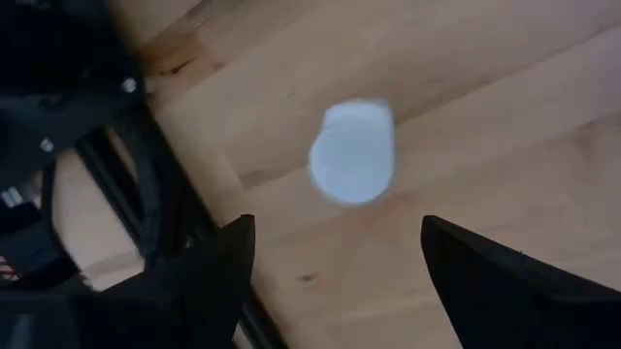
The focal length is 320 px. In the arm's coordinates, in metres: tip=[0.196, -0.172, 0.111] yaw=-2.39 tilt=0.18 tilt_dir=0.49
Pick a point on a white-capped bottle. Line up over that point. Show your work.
White-capped bottle: pixel (353, 153)
Spot straight below the gripper: (350, 189)
Gap right in the picture: about 0.000 m
Gap up in the picture: about 0.016 m
Picture right, in the arm's axes = (cos(yaw), sin(yaw)) = (cos(-2.39), sin(-2.39)) = (-0.731, -0.683)
Picture up, in the arm's axes = (-sin(yaw), cos(yaw)) = (0.683, -0.731)
Move = gap right * picture right + gap up * picture up = 0.000 * (-0.731, -0.683) + 0.016 * (0.683, -0.731) = (0.011, -0.012) m
Target = tip + move = (0.196, -0.172) + (0.011, -0.012) = (0.207, -0.184) m
Distance to move = sqrt(0.011^2 + (-0.012)^2) = 0.016 m
Lined up before the move (within 0.02 m)? 0.016 < 0.02, so yes
